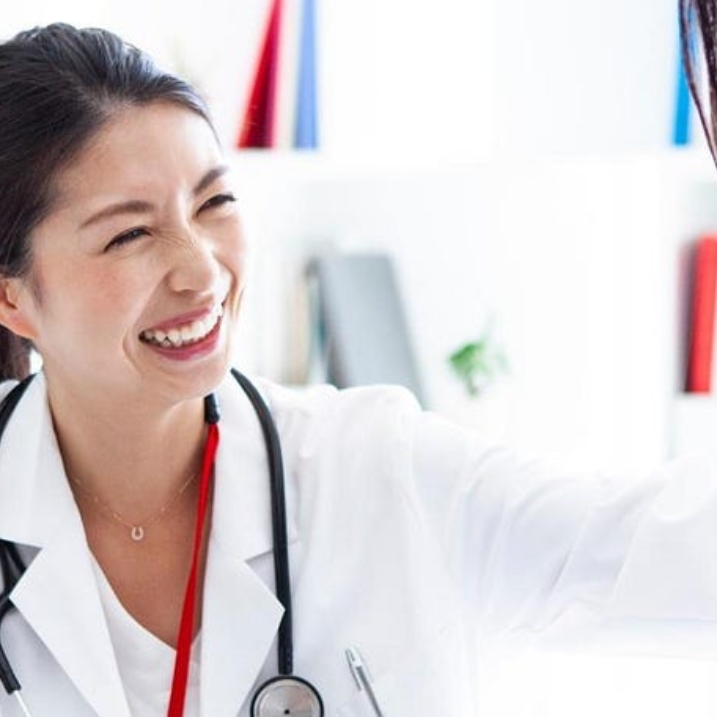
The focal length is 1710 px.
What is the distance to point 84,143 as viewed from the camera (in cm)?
137

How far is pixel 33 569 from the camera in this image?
4.48 ft

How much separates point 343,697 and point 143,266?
0.38 m

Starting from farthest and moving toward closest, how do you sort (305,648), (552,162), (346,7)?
1. (346,7)
2. (552,162)
3. (305,648)

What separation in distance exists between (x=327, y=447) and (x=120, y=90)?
0.35m

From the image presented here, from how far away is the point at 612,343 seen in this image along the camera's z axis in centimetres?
216

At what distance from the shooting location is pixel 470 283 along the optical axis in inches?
93.7

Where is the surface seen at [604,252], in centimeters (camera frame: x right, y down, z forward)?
(31, -13, 218)

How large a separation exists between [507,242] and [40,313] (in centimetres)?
102

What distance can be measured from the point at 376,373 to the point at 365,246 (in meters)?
0.18

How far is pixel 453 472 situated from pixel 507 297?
912mm

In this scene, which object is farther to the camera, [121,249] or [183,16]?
[183,16]

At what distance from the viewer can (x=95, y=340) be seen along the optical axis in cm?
141

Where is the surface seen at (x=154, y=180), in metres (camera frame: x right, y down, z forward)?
(-0.16, -0.14, 1.37)

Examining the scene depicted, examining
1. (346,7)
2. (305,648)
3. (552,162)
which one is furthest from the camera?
(346,7)

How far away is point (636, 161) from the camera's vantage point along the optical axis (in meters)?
1.97

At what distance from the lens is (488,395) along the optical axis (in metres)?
2.32

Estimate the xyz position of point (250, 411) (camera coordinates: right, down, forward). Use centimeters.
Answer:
(-9, 5, 150)

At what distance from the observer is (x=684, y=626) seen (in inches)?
50.2

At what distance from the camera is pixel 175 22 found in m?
2.76

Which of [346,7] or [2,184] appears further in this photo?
[346,7]

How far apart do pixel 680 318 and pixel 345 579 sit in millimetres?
781

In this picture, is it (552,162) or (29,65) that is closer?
(29,65)
